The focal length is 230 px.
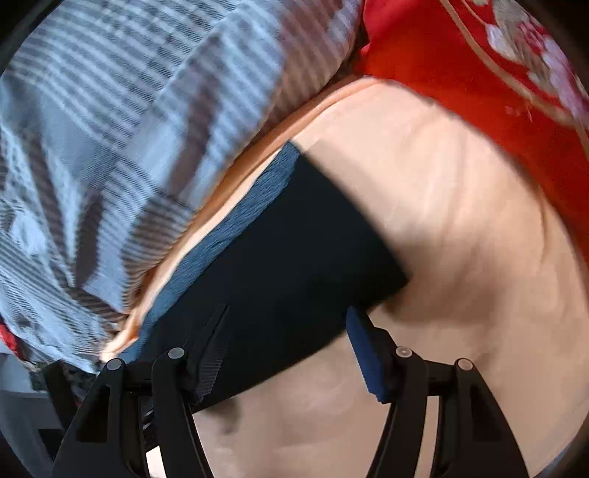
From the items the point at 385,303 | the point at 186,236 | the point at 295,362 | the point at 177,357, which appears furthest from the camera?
the point at 186,236

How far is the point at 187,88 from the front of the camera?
0.142 metres

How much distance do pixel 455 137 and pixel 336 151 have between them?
105 millimetres

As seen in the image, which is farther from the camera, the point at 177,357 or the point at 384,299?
the point at 384,299

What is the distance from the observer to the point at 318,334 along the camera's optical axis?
0.518 feet

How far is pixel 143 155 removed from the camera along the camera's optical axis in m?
0.171

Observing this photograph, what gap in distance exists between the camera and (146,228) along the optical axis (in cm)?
22.9

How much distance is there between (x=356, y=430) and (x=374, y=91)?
0.293 meters

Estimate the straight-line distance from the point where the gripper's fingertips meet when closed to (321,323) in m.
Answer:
0.039

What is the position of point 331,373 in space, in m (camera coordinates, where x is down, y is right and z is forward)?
(0.092, 0.030, 0.149)

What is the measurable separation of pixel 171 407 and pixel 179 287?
214 mm

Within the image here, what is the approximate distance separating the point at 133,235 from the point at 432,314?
0.303 m

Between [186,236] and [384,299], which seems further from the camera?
[186,236]

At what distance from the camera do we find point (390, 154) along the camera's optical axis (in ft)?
0.514

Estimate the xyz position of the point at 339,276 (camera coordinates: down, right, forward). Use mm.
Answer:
(18, 33, 152)

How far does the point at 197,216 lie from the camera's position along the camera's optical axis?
0.263 meters

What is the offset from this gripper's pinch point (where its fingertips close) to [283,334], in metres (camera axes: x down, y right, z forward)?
(0.030, -0.007, 0.041)

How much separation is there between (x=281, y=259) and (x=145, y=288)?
308 mm

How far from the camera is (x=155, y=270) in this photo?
0.323 meters

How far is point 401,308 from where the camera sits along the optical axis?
5.27 inches

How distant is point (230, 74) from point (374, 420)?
11.39 inches

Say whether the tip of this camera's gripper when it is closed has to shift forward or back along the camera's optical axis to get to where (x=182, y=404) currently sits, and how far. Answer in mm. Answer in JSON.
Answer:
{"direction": "back", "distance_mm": 79}

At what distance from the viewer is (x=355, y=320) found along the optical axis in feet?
0.341

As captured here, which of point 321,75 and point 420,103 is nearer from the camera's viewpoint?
point 420,103

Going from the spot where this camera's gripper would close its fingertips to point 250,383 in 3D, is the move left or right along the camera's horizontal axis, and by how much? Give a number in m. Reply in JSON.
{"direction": "left", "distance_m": 0.038}

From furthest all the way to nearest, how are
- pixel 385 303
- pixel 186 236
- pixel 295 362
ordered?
pixel 186 236, pixel 295 362, pixel 385 303

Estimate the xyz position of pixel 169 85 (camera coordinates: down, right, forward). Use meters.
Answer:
(-0.139, -0.102, 0.135)
